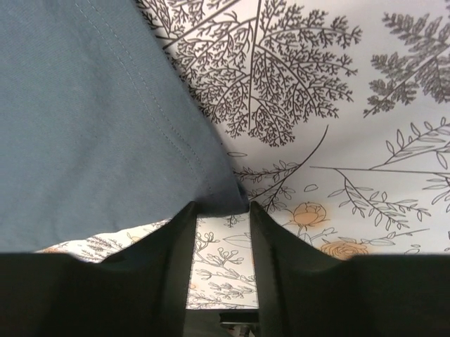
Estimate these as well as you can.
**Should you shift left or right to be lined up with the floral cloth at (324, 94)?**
Right.

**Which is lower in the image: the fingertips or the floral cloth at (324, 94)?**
The fingertips.

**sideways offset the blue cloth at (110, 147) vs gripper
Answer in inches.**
2.3 in left.

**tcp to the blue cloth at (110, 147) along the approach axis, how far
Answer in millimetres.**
~20 mm.

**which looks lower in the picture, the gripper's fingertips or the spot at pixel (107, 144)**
The gripper's fingertips.

